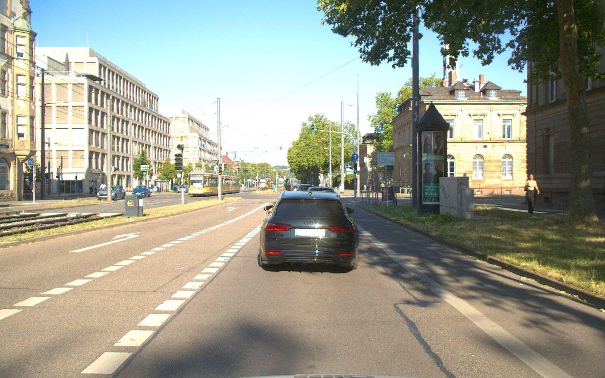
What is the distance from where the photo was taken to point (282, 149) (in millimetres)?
58823

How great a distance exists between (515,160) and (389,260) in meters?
52.6

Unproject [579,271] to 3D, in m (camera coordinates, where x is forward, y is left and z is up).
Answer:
(8.55, -4.56, -1.37)

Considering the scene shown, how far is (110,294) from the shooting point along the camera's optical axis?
23.2 feet

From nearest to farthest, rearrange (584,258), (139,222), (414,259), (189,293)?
(189,293)
(584,258)
(414,259)
(139,222)

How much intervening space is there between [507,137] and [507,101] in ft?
12.7

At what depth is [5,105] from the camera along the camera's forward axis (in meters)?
45.3

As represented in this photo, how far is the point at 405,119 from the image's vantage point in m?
67.4

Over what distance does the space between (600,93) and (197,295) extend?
2317 centimetres

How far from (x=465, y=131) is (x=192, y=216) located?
42988 millimetres

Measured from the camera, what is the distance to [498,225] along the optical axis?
16.3 meters

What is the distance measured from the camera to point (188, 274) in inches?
345

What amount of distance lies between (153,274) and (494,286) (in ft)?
18.6

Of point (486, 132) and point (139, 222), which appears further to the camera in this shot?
point (486, 132)

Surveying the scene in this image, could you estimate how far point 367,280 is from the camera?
8.66 meters

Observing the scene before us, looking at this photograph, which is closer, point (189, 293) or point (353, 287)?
point (189, 293)

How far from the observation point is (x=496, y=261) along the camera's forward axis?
10628 millimetres

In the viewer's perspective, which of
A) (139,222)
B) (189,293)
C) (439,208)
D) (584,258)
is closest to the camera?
(189,293)

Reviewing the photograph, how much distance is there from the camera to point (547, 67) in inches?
823

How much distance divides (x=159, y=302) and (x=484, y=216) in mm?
16888

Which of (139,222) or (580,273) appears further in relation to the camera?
(139,222)

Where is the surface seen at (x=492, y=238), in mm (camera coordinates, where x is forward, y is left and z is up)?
(13385, -4882, -1331)

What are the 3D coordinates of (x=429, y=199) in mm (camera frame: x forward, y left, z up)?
(24841, -5968, -647)
